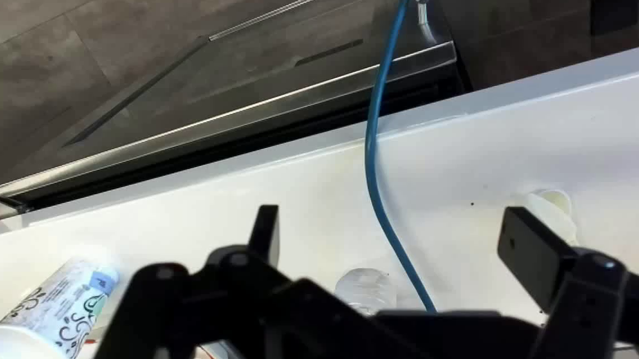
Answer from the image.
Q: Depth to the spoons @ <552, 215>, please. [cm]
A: About 34.0 cm.
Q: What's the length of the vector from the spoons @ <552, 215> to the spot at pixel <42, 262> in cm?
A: About 56.8 cm.
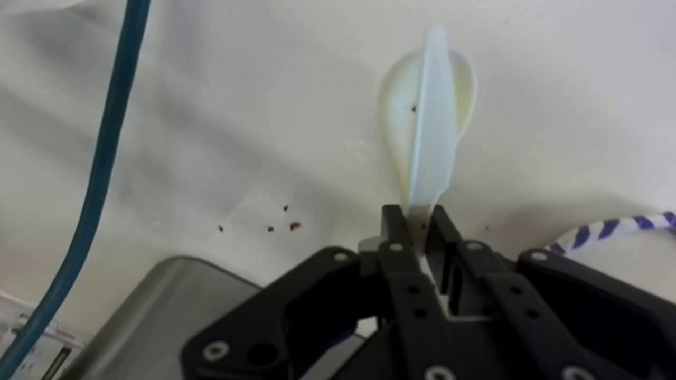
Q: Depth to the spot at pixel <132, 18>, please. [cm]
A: About 18.1 cm.
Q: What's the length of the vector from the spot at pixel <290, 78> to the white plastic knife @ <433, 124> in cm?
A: About 8.2 cm.
